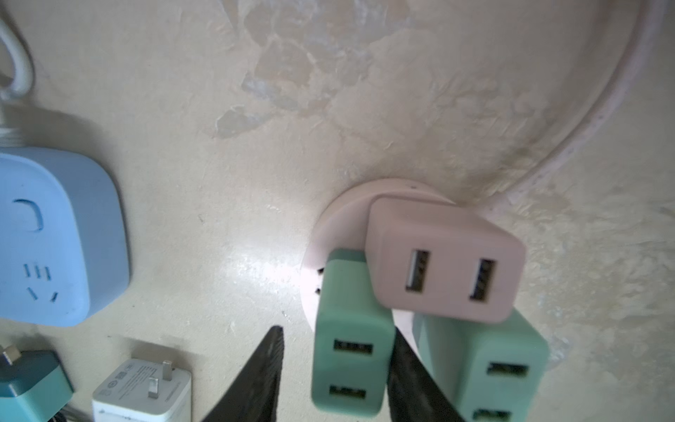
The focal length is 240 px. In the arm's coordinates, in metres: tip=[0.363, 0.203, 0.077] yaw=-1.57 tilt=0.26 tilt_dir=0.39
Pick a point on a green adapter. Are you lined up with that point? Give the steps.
Green adapter: at (354, 336)
Going straight down, the gripper lands at: (330, 343)
Offset right in the picture ≈ 0.009 m
Offset up in the picture ≈ 0.017 m
Picture right, in the arm's axes = (cos(yaw), sin(yaw)) = (cos(-1.57), sin(-1.57)) = (0.001, -1.000)
Picture up, in the arm's axes = (-sin(yaw), cos(yaw)) = (1.000, 0.001)
Move = offset right × picture right + offset up × picture up = 0.009 × (0.001, -1.000) + 0.017 × (1.000, 0.001) = (0.017, -0.009) m
Goal = tip + move = (0.363, 0.203) + (0.017, -0.009) = (0.380, 0.194) m
Length of the move = √(0.017² + (-0.009)²) = 0.019 m
Lined up (within 0.02 m)? 0.019 < 0.02, so yes
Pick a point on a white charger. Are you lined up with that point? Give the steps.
White charger: at (146, 391)
Going straight down, the gripper lands at: (330, 343)
Offset right in the picture ≈ -0.133 m
Offset up in the picture ≈ -0.083 m
Picture right, in the arm's axes = (cos(yaw), sin(yaw)) = (cos(-1.57), sin(-1.57)) = (0.001, -1.000)
Picture up, in the arm's axes = (-sin(yaw), cos(yaw)) = (1.000, 0.001)
Move = offset right × picture right + offset up × picture up = -0.133 × (0.001, -1.000) + (-0.083) × (1.000, 0.001) = (-0.083, 0.133) m
Goal = tip + move = (0.363, 0.203) + (-0.083, 0.133) = (0.280, 0.336) m
Length of the move = √((-0.083)² + 0.133²) = 0.157 m
Lined up (within 0.02 m)? 0.157 ≥ 0.02, so no
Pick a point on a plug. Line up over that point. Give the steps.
Plug: at (446, 262)
Going straight down, the gripper lands at: (330, 343)
Offset right in the picture ≈ 0.035 m
Offset up in the picture ≈ 0.041 m
Picture right, in the arm's axes = (cos(yaw), sin(yaw)) = (cos(-1.57), sin(-1.57)) = (0.001, -1.000)
Picture up, in the arm's axes = (-sin(yaw), cos(yaw)) = (1.000, 0.001)
Move = offset right × picture right + offset up × picture up = 0.035 × (0.001, -1.000) + 0.041 × (1.000, 0.001) = (0.041, -0.035) m
Goal = tip + move = (0.363, 0.203) + (0.041, -0.035) = (0.404, 0.168) m
Length of the move = √(0.041² + (-0.035)²) = 0.054 m
Lined up before the move (within 0.02 m)? 0.054 ≥ 0.02, so no
